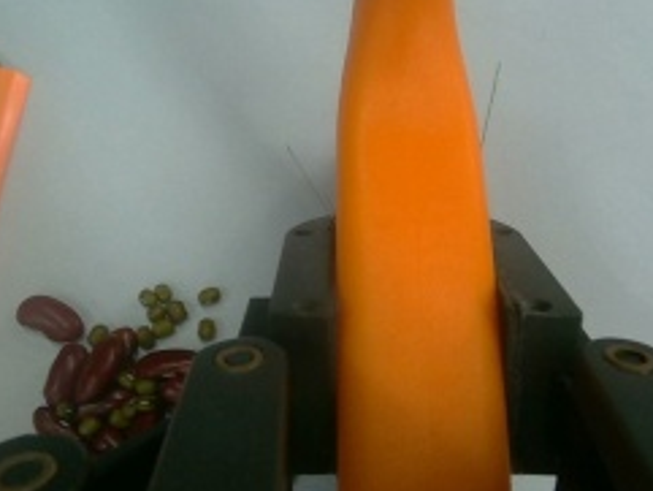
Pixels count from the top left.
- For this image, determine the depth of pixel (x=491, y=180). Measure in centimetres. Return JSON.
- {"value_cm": 16.2}
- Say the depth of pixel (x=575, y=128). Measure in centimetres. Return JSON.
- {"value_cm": 16.8}
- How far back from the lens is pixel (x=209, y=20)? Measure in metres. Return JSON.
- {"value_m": 0.173}
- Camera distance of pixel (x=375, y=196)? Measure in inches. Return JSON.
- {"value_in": 3.4}
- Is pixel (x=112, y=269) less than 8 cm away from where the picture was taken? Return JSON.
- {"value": false}
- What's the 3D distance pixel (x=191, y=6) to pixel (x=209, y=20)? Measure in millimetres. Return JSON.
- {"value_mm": 7}
